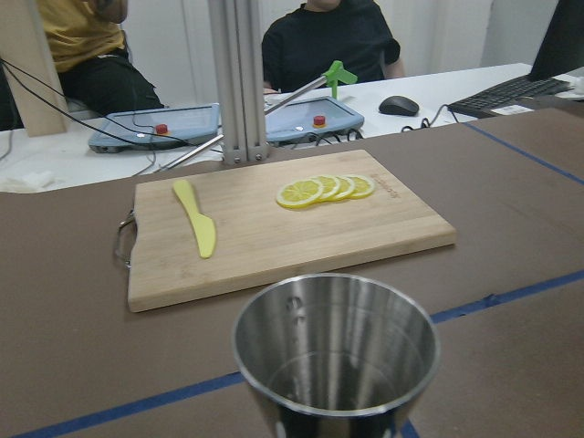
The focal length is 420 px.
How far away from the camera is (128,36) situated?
219.1cm

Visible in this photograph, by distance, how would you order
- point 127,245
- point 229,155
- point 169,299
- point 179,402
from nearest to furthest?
point 179,402 < point 169,299 < point 127,245 < point 229,155

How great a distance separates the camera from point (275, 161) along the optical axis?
62.9 centimetres

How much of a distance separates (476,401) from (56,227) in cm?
48.3

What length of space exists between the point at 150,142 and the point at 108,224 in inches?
19.15

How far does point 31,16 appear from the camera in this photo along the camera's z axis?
987mm

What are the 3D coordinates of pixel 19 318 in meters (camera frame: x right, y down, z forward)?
(-0.247, 0.089, 0.383)

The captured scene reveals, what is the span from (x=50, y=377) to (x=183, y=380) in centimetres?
10.5

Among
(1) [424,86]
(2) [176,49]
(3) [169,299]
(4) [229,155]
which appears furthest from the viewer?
(2) [176,49]

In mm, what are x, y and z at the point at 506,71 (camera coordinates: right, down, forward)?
(738, -516, 1458)

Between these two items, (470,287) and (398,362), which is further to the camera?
(470,287)

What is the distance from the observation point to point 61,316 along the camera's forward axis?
1.261 feet

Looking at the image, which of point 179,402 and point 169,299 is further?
point 169,299

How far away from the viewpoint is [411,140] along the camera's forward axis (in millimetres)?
703

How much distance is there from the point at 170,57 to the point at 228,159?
1943 millimetres

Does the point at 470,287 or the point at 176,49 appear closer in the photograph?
the point at 470,287

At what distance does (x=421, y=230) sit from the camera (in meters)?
0.447

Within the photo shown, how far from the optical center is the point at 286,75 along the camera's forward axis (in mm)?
1553

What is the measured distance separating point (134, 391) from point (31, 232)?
29.8cm

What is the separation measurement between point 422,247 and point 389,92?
98.0 centimetres

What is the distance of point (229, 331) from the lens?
0.359m

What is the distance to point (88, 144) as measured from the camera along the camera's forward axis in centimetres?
96.8

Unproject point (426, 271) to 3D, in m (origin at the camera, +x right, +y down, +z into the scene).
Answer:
(0.132, 0.049, 0.417)
